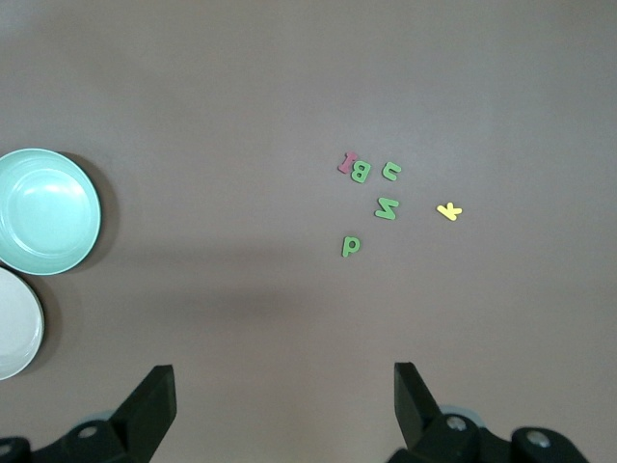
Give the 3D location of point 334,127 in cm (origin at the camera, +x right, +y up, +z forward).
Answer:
(3.6, 16.2, 57.3)

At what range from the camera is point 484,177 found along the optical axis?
571 mm

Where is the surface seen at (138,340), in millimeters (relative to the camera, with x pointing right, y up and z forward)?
(-287, -180, 619)

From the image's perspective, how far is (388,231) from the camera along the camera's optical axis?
58.6 cm

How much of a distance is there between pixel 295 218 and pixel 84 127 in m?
0.364

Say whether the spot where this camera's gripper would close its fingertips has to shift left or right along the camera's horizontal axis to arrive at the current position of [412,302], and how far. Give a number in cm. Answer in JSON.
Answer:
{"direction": "right", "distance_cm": 17.3}

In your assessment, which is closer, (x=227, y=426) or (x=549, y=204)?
(x=549, y=204)

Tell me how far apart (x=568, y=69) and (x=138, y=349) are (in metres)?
0.806

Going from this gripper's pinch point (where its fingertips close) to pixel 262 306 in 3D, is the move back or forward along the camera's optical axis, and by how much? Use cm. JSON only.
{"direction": "forward", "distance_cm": 44.1}

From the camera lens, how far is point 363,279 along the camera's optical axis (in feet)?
1.950

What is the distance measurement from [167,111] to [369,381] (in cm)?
54.0

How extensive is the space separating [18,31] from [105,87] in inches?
6.12

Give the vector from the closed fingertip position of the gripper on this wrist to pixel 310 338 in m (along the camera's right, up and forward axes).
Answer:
(0.012, -0.111, 0.443)

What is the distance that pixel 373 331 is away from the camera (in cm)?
60.2

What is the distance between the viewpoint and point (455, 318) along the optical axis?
1.953ft

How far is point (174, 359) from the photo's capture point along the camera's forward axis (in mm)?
619

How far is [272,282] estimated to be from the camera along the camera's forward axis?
0.600m

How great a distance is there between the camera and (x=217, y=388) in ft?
2.040

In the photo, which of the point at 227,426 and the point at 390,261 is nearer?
the point at 390,261

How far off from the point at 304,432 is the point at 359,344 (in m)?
0.180

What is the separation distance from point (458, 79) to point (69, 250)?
0.664 meters

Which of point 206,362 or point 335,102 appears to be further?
point 206,362

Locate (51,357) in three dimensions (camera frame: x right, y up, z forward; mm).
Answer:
(-440, -211, 627)

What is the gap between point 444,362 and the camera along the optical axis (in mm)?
603

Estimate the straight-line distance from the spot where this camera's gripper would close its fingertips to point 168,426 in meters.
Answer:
0.051
